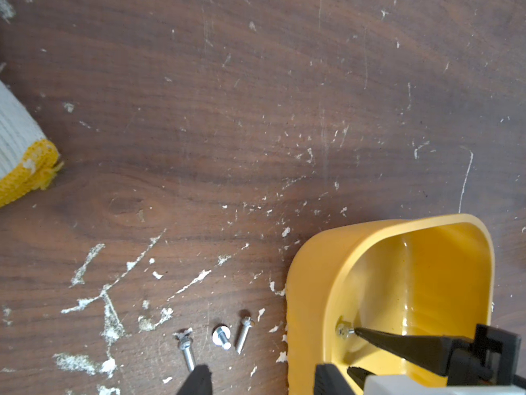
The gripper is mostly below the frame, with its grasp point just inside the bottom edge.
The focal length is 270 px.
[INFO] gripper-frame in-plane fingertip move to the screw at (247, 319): left by 0.009 m / down by 0.054 m
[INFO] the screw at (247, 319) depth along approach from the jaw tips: 0.080 m
